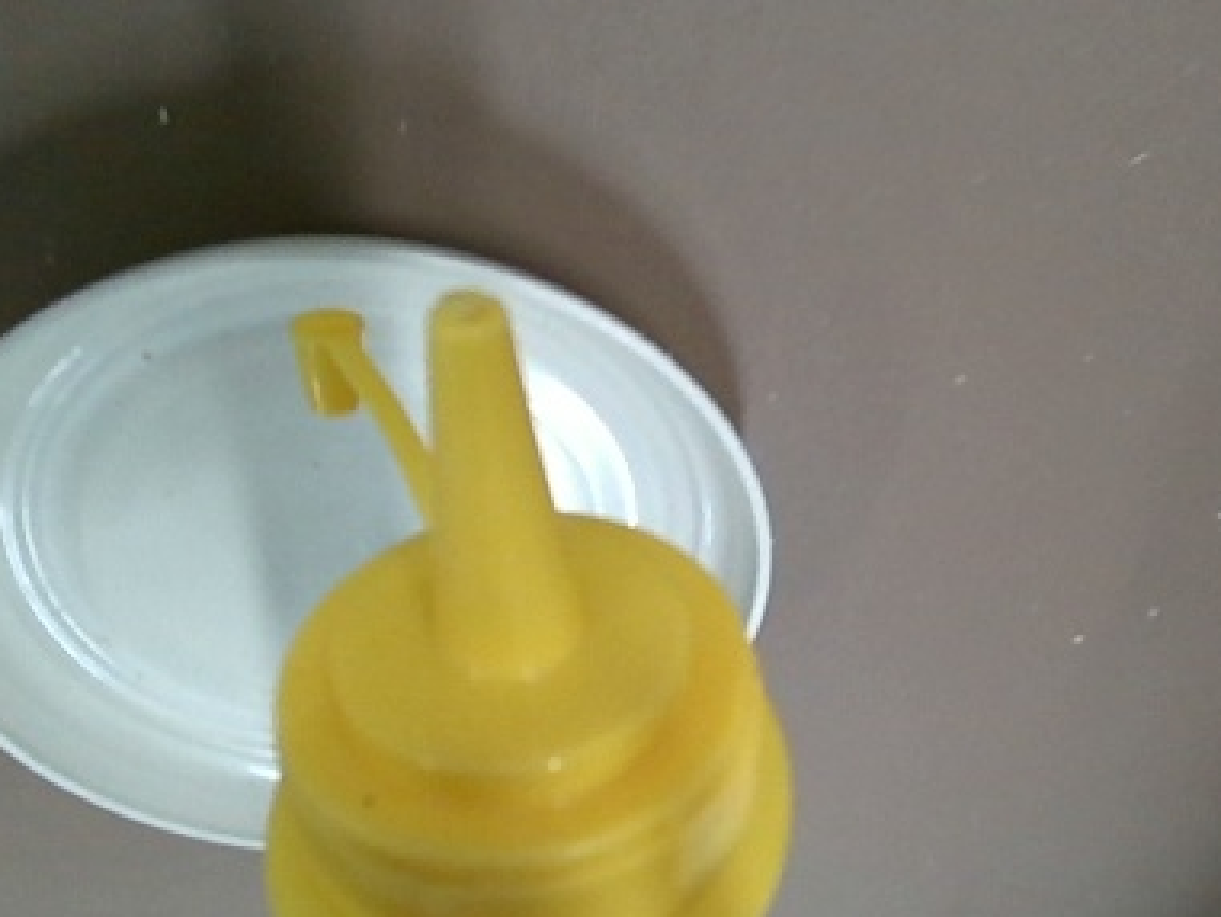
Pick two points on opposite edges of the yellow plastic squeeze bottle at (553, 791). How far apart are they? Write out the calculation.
Physical size ≈ 4.4 cm
Opposite edges: (279, 777), (788, 803)
Apparent size = √((788 − 279)² + (803 − 777)²) = 510 px
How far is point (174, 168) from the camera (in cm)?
24.3
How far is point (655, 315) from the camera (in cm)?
28.4
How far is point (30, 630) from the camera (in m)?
0.302
